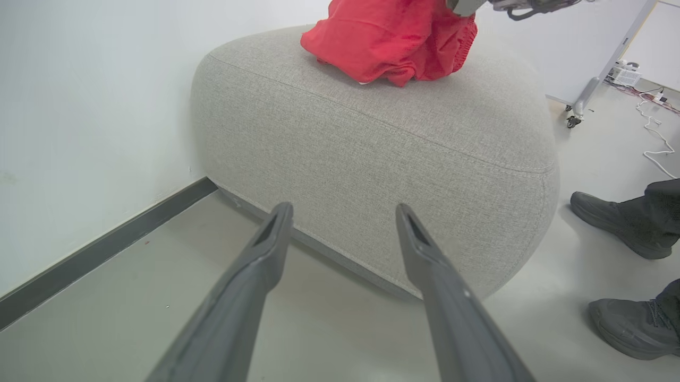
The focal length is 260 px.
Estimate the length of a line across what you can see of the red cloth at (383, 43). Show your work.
True size ≈ 22.1 cm
Endpoints: (300, 43), (472, 43)
Size in pixels = 472 - 300 = 172 px
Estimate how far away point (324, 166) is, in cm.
34.3
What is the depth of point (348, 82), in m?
0.33
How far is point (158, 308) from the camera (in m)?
0.41
